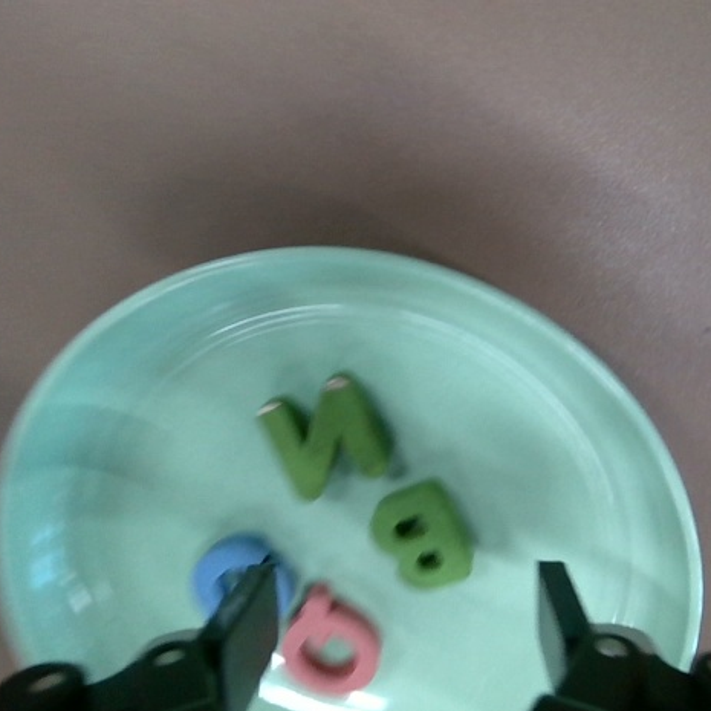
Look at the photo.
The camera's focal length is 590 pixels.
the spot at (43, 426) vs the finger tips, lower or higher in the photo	Higher.
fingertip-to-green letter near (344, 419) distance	49 mm.
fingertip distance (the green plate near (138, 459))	90 mm.
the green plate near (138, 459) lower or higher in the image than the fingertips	Higher.
